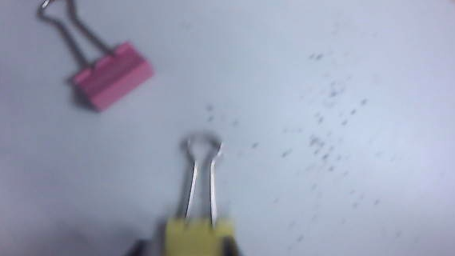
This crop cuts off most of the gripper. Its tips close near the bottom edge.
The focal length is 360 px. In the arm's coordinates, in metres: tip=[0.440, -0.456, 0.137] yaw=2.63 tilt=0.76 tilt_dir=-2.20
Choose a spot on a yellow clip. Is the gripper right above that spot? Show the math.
Yellow clip: at (198, 239)
Where the gripper would land: (184, 233)
Gap right in the image: about 0.005 m
Gap up in the image: about -0.002 m
Image right, in the arm's axes = (cos(yaw), sin(yaw)) = (cos(2.63), sin(2.63)) = (-0.872, 0.490)
Image up, in the arm's axes = (-sin(yaw), cos(yaw)) = (-0.490, -0.872)
Move = gap right * image right + gap up * image up = 0.005 * (-0.872, 0.490) + (-0.002) * (-0.490, -0.872) = (-0.003, 0.004) m
Goal = tip + move = (0.440, -0.456) + (-0.003, 0.004) = (0.437, -0.452) m
Distance to move = sqrt((-0.003)^2 + 0.004^2) = 0.005 m
Lined up (within 0.02 m)? 0.005 < 0.02, so yes
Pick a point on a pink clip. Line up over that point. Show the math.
Pink clip: at (109, 75)
Where the gripper would land: (184, 233)
Gap right in the image: about -0.031 m
Gap up in the image: about 0.056 m
Image right, in the arm's axes = (cos(yaw), sin(yaw)) = (cos(2.63), sin(2.63)) = (-0.872, 0.490)
Image up, in the arm's axes = (-sin(yaw), cos(yaw)) = (-0.490, -0.872)
Move = gap right * image right + gap up * image up = -0.031 * (-0.872, 0.490) + 0.056 * (-0.490, -0.872) = (0.000, -0.064) m
Goal = tip + move = (0.440, -0.456) + (0.000, -0.064) = (0.440, -0.520) m
Distance to move = sqrt(0.000^2 + (-0.064)^2) = 0.064 m
Lined up to begin with (within 0.02 m)? 0.064 >= 0.02, so no
